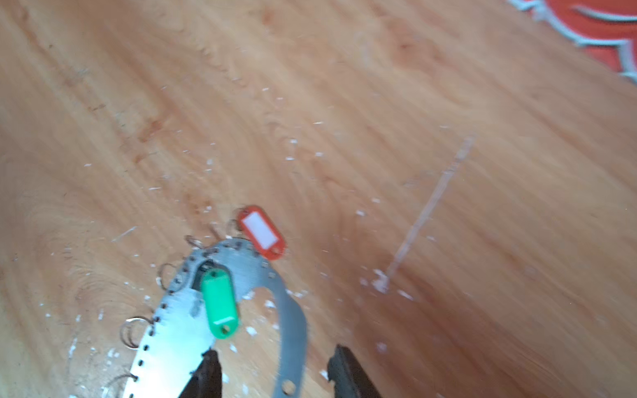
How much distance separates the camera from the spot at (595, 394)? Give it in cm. approximately 23.4cm
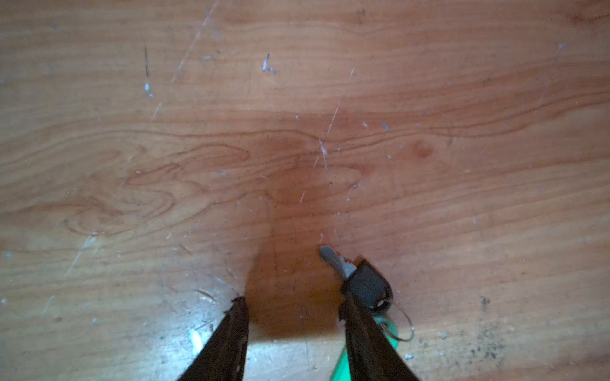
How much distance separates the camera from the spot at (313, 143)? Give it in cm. approximately 9.8cm
